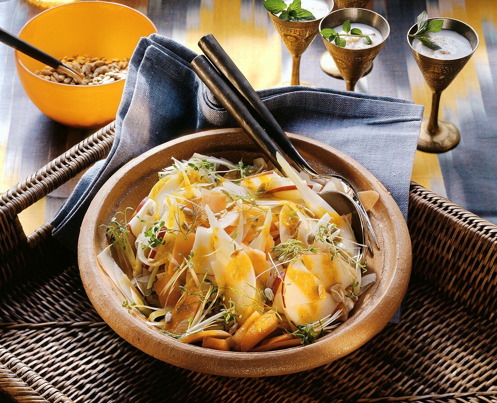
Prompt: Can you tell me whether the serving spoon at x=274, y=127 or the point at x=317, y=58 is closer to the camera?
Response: serving spoon at x=274, y=127

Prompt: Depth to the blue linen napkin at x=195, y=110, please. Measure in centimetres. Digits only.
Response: 84.3

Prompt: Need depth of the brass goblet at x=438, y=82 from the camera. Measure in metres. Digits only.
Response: 0.843

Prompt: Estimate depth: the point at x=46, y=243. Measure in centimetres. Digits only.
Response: 76.8

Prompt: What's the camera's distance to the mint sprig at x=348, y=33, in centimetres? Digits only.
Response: 85.8

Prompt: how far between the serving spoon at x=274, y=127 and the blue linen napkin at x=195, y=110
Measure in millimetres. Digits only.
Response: 125

